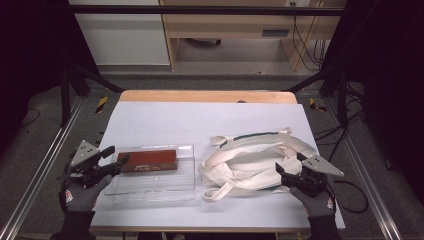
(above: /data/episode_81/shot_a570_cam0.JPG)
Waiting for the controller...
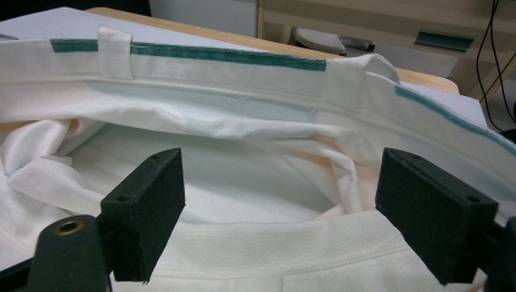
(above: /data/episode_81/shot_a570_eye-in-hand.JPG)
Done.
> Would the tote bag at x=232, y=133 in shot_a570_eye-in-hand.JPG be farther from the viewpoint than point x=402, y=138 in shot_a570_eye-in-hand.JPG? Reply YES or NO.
YES
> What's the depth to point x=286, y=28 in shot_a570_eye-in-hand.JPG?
1862 millimetres
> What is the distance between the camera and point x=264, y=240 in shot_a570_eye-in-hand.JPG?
152 millimetres
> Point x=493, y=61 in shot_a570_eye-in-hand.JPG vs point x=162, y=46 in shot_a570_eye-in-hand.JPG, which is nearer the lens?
point x=162, y=46 in shot_a570_eye-in-hand.JPG
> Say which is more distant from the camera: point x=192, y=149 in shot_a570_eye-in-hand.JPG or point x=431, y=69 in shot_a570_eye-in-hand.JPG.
point x=431, y=69 in shot_a570_eye-in-hand.JPG
